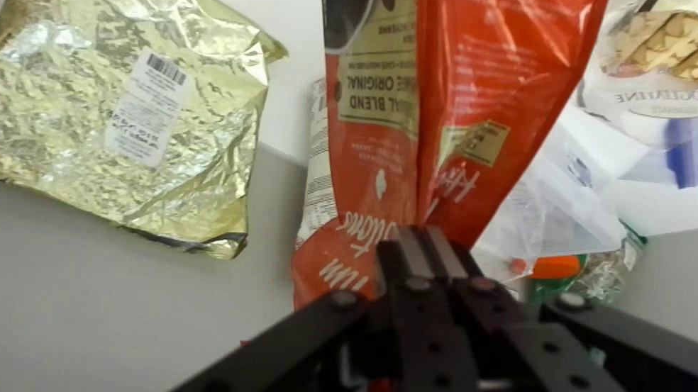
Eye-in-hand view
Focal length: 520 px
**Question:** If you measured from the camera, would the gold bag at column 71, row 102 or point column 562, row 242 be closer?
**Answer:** the gold bag at column 71, row 102

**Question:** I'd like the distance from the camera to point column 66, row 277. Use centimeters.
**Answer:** Close to 46.1 centimeters.

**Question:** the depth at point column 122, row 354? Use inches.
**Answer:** I'd estimate 19.1 inches.

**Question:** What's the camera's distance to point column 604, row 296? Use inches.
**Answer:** I'd say 36.4 inches.

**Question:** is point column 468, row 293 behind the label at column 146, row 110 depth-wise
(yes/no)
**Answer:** No.

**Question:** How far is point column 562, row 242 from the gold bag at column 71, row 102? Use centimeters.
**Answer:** About 66.5 centimeters apart.

